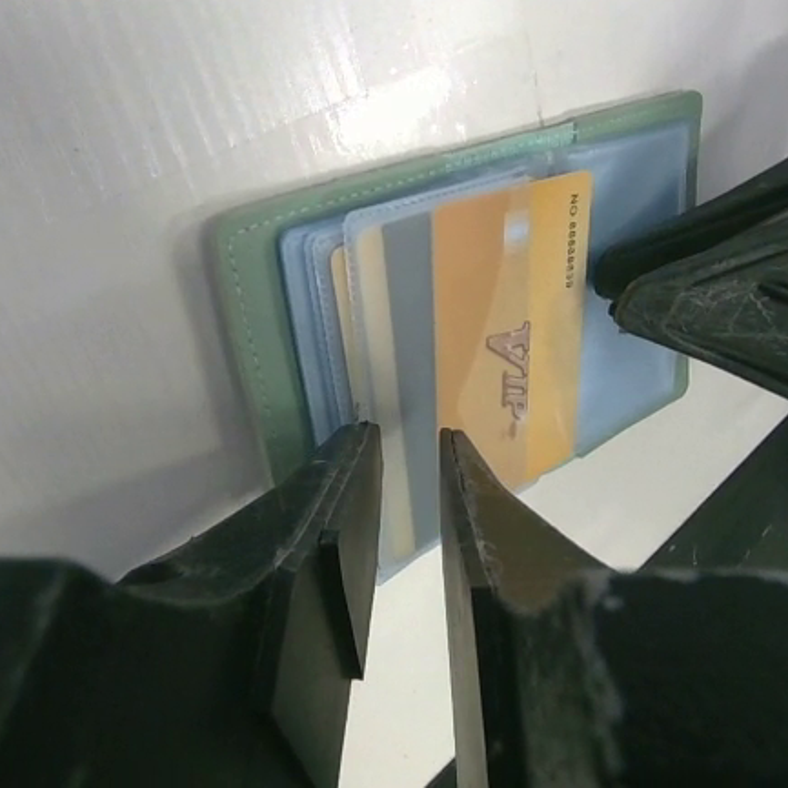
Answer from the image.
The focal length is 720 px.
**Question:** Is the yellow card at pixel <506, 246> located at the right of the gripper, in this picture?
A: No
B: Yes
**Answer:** B

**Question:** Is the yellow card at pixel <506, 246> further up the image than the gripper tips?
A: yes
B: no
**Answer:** A

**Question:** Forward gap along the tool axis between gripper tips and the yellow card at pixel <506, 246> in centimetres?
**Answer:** 5 cm

